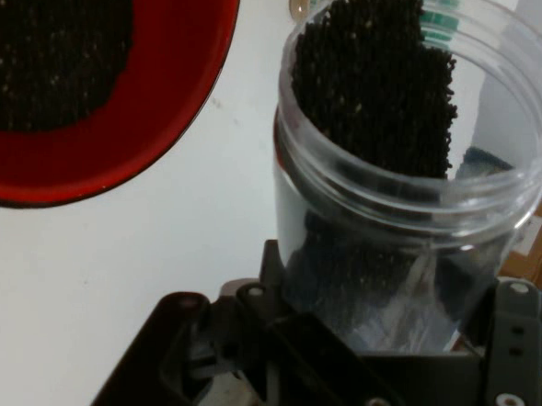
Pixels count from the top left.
Query: please estimate depth for the spot at pixel (113, 154)
A) 49.3 inches
B) 9.1 inches
C) 28.1 inches
D) 16.0 inches
Result: B) 9.1 inches
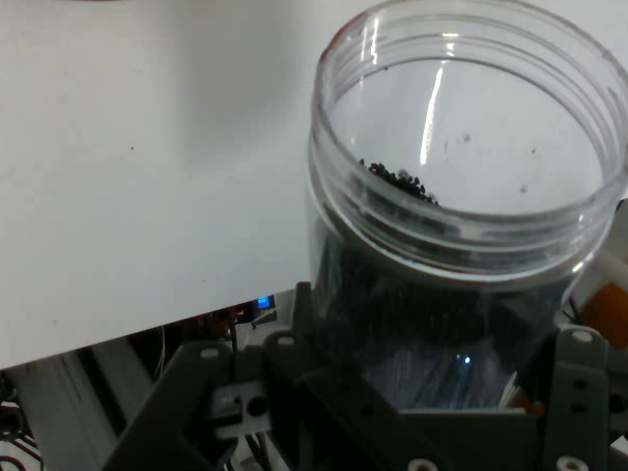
Query: please estimate depth for the spot at pixel (468, 416)
A) 7.2 inches
B) 4.6 inches
Result: B) 4.6 inches
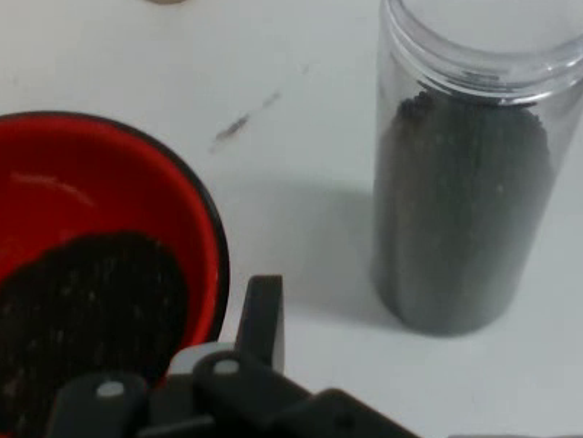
Query: please estimate depth for the spot at pixel (274, 182)
A) 8.2 inches
B) 4.2 inches
C) 16.2 inches
Result: C) 16.2 inches
